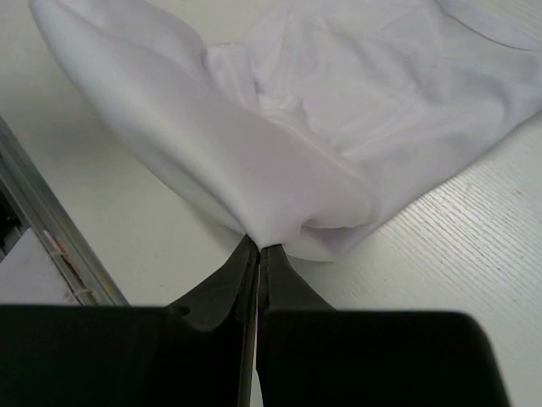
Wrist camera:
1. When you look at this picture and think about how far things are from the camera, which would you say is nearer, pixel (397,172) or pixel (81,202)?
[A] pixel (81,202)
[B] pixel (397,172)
B
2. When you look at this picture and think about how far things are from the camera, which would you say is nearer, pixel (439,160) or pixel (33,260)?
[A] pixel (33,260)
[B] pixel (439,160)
B
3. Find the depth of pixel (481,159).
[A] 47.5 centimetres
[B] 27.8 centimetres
B
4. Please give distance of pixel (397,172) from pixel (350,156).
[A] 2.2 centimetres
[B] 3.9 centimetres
B
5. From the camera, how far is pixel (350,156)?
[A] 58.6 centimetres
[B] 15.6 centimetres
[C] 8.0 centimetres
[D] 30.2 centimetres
D
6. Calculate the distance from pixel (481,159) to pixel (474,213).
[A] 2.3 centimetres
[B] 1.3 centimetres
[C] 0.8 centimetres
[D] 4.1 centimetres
D
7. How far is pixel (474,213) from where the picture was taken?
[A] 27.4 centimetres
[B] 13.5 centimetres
A
